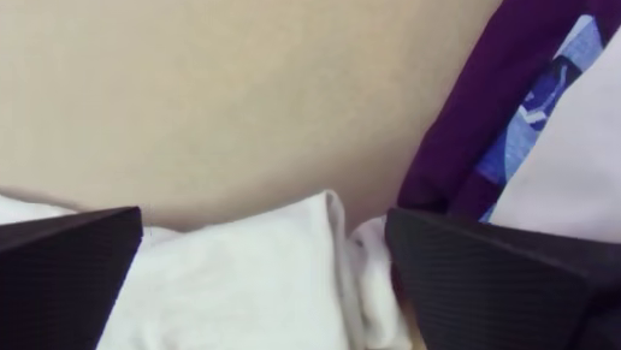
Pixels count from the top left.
real distance the spot at pixel (401, 1) to the spot at pixel (412, 113): 6.5 centimetres
more distant of the spot at pixel (300, 72) / the spot at pixel (579, 203): the spot at pixel (300, 72)
est. distance the spot at pixel (288, 196) to the spot at pixel (113, 250): 16.2 centimetres
the spot at pixel (202, 255)–the spot at pixel (579, 203) distance: 19.0 centimetres
the spot at pixel (401, 1) compared to the spot at pixel (113, 250), nearer: the spot at pixel (113, 250)
